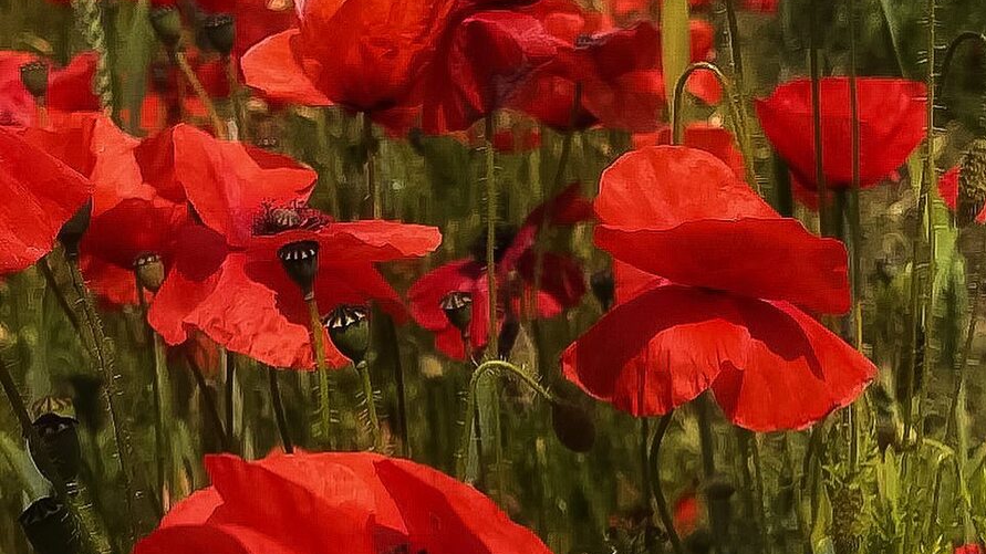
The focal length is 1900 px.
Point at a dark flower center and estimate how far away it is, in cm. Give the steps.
Position in the image: (288, 218)
Endpoints: (253, 219), (329, 218)
Size in pixels = √((329 - 253)² + (219 - 218)²) = 76 px
Actual size ≈ 1.7 cm
Depth = focal length × actual size / size in pixels = 1900 × 1.7 / 76 = 42.5 cm
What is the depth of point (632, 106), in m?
0.548
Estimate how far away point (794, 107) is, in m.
0.489
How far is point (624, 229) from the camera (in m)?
0.386
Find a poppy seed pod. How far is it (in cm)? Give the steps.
Position in the image: (56, 439)
Endpoints: (51, 396), (62, 481)
Size in pixels = √((62 - 51)² + (481 - 396)²) = 86 px
Actual size ≈ 1.8 cm
Depth = focal length × actual size / size in pixels = 1900 × 1.8 / 86 = 39.8 cm
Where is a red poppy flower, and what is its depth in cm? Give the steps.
Position in the image: (714, 299)
Endpoints: (601, 181), (827, 414)
Size in pixels = √((827 - 601)² + (414 - 181)²) = 325 px
Actual size ≈ 6.7 cm
Depth = focal length × actual size / size in pixels = 1900 × 6.7 / 325 = 39.2 cm
